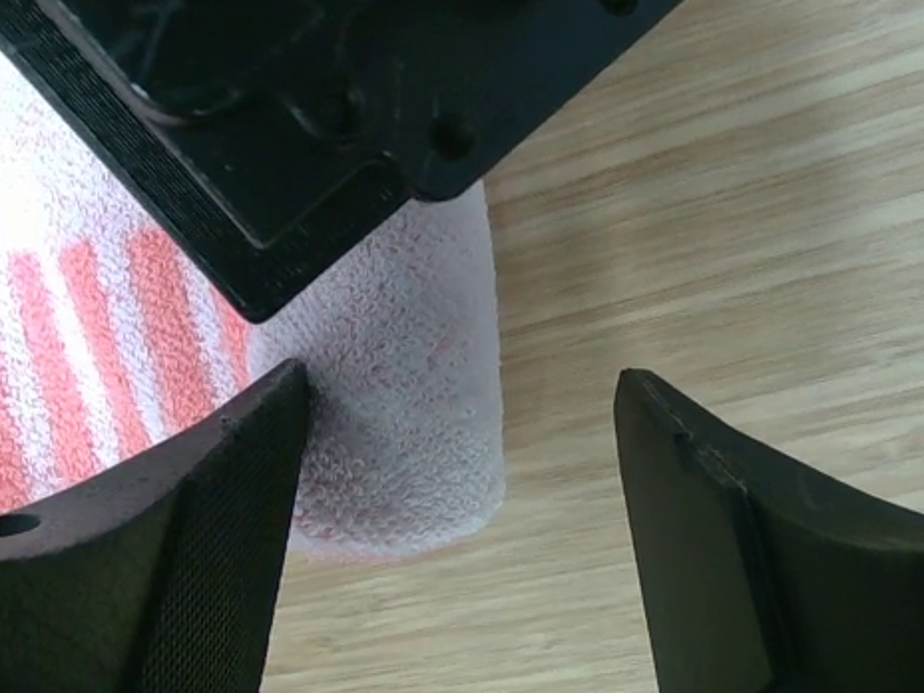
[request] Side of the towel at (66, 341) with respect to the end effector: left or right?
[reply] Left.
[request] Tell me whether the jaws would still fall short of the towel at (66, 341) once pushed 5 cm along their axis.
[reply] No.
